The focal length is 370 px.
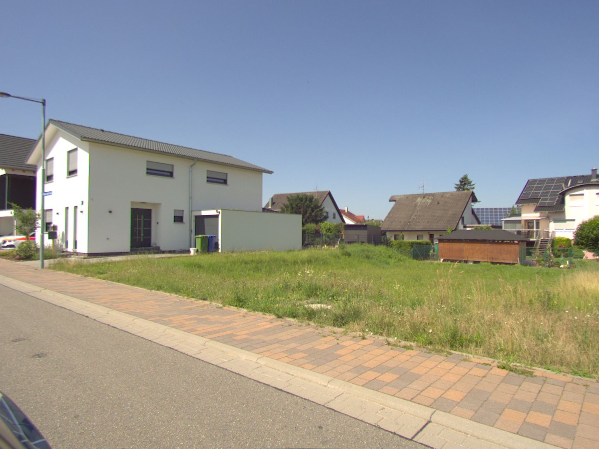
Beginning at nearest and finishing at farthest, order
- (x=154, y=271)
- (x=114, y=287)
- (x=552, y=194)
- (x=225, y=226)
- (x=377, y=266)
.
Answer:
1. (x=114, y=287)
2. (x=154, y=271)
3. (x=225, y=226)
4. (x=377, y=266)
5. (x=552, y=194)

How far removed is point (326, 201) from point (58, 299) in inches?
2604

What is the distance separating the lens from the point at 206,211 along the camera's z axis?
21956mm

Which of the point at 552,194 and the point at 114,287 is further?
the point at 552,194

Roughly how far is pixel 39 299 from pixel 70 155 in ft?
49.8

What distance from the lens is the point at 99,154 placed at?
62.8 feet

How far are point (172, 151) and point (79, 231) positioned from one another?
724cm

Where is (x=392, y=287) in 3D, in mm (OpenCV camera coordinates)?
(4541, 3005, 18120)

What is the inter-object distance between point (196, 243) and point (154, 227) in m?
3.55

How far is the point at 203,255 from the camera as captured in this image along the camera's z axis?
20.3m

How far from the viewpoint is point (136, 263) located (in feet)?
46.5

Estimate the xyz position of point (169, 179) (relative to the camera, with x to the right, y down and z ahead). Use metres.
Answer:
(-7.68, -2.57, 22.05)

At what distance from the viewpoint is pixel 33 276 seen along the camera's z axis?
1246cm

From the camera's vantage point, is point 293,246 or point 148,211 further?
point 293,246

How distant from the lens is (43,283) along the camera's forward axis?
10.8 m

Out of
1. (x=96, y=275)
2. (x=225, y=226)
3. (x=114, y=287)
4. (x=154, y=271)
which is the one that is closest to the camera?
(x=114, y=287)

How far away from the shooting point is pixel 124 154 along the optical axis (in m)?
20.1

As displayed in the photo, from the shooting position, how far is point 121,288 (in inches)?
384

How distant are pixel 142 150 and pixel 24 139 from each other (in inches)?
894

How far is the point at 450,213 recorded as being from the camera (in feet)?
177

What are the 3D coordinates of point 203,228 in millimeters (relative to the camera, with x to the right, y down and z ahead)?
(-5829, 218, 22687)

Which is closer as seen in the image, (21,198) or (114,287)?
(114,287)

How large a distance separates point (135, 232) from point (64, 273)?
839cm
